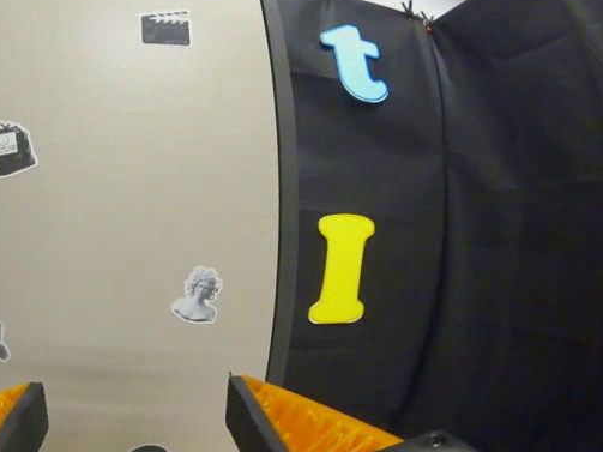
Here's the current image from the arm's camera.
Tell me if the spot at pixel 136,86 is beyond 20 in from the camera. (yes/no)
no
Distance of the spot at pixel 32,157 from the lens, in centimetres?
From the lens, the spot at pixel 32,157 is about 26.3 cm away.
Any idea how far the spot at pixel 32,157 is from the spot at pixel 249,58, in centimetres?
As the crow flies, the spot at pixel 32,157 to the spot at pixel 249,58 is 22.5 cm.
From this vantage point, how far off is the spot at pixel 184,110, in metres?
The spot at pixel 184,110 lies at roughly 0.310 m from the camera.
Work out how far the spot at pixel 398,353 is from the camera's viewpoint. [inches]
The depth of the spot at pixel 398,353 is 40.3 in.
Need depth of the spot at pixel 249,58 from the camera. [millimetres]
Looking through the camera, the spot at pixel 249,58 is about 327 mm away.
